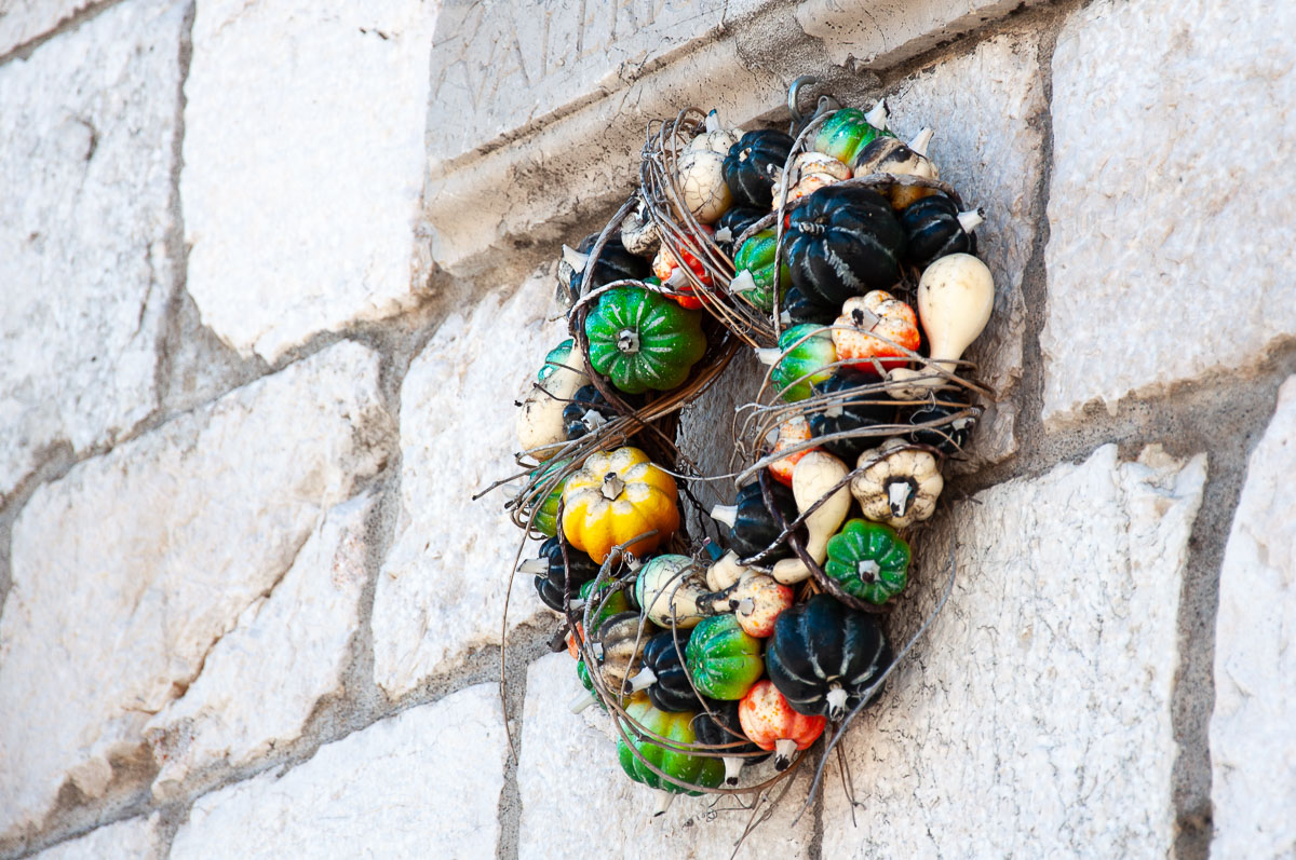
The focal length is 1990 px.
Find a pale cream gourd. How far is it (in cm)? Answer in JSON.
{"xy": [946, 318], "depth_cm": 105.8}
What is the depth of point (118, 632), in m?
1.69
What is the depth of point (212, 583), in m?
1.63
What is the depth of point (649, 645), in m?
1.15
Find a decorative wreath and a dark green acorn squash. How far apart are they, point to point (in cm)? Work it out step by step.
Decorative wreath: at (801, 447), depth ≈ 107.4 cm
Dark green acorn squash: at (825, 657), depth ≈ 105.1 cm
Difference in the image plane ≈ 11.1 cm
Depth difference = 107.4 − 105.1 = 2.3 cm
Total distance = √(difference in the image plane² + depth difference²) = √(11.1² + 2.3²) = 11.3 cm
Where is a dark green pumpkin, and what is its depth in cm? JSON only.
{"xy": [842, 244], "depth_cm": 107.3}
